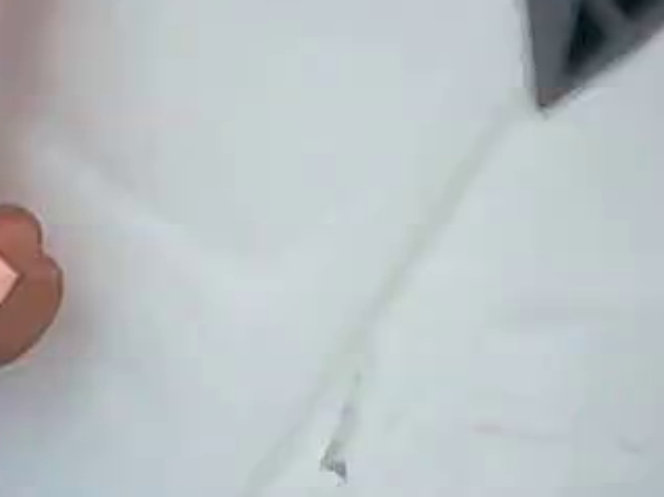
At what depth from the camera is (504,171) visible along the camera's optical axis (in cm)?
25.2

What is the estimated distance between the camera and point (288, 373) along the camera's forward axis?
0.23 metres

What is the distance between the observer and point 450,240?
0.25 meters

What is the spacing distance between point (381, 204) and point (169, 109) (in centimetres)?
5.9

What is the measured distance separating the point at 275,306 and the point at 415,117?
60 millimetres

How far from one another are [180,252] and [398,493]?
0.08 meters

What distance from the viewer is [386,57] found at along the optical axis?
244 mm

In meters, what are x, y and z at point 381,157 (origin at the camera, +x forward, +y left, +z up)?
(0.243, -0.012, 0.023)

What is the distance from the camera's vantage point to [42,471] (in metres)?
0.22

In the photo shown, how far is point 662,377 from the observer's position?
0.26 meters

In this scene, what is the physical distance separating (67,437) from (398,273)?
9.2 cm

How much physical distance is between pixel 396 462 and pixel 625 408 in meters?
0.06

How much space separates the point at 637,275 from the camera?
0.863ft

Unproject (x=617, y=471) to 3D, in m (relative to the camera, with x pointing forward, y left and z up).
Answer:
(0.258, -0.074, -0.058)

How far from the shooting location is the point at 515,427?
0.819 ft

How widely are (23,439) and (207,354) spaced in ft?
0.16

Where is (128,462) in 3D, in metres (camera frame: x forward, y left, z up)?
(0.222, 0.049, -0.052)

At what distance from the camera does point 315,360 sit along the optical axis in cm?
23.6
